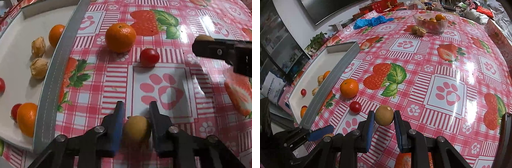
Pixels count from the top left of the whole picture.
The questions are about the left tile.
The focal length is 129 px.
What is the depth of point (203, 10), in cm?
23.6
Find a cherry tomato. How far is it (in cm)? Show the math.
Position in the image: (149, 57)
Opposite edges: (139, 58), (160, 58)
Apparent size = 160 − 139 = 21 px
True size ≈ 2.4 cm
Depth = focal length × true size / apparent size = 129 × 2.4 / 21 = 14.7 cm
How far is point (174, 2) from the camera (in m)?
0.245
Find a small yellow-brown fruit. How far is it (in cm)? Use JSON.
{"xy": [136, 128], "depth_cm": 9.5}
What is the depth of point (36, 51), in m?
0.145
